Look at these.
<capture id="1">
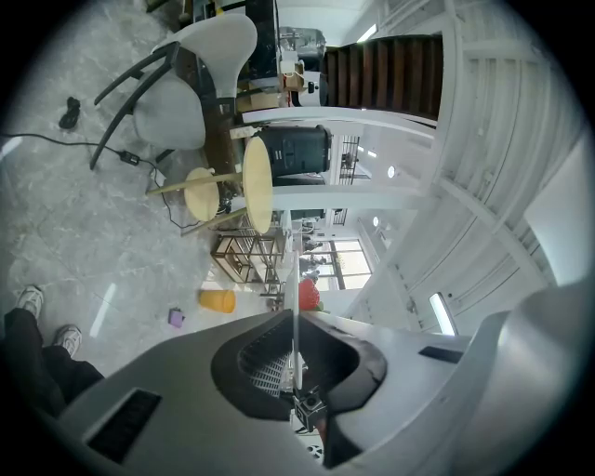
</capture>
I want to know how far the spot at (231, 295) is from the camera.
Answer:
The camera is 1.16 m from the spot at (231, 295).
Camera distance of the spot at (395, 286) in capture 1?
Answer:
It's roughly 2.18 m from the lens.
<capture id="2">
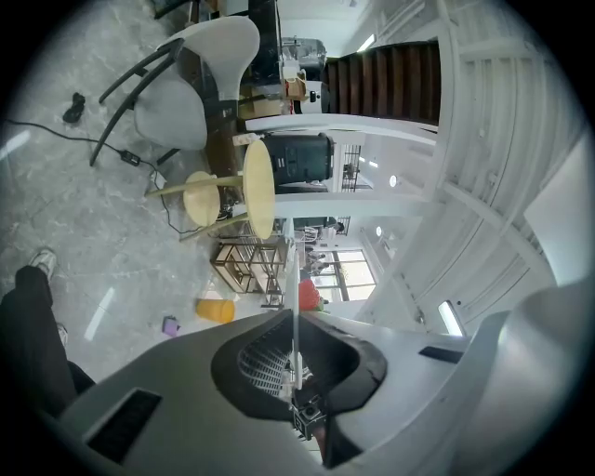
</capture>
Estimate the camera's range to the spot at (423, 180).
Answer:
About 3.99 m.
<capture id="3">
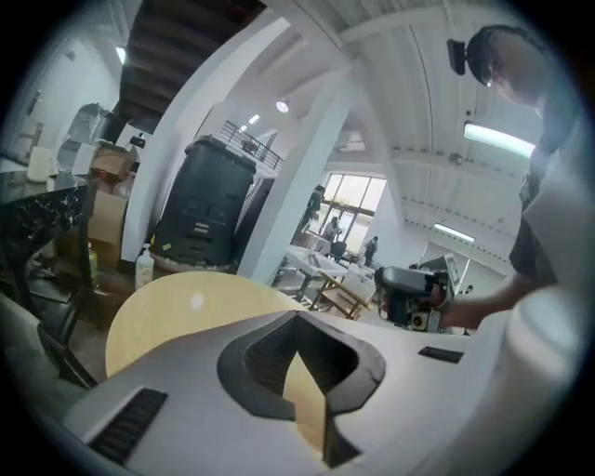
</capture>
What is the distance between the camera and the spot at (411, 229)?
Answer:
I'd estimate 4.11 m.
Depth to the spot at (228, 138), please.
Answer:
Around 4.76 m.
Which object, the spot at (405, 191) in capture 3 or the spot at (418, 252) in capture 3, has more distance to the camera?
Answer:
That would be the spot at (418, 252) in capture 3.
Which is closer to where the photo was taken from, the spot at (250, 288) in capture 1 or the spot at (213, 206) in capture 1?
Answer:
That would be the spot at (213, 206) in capture 1.
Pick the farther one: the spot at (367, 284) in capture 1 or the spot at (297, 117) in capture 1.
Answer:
The spot at (367, 284) in capture 1 is further away.
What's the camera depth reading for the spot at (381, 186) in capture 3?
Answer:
About 5.24 m.
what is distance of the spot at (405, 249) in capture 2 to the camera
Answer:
Looks like 1.93 m.
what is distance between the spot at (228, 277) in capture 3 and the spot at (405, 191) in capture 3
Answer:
3.74 m or so.
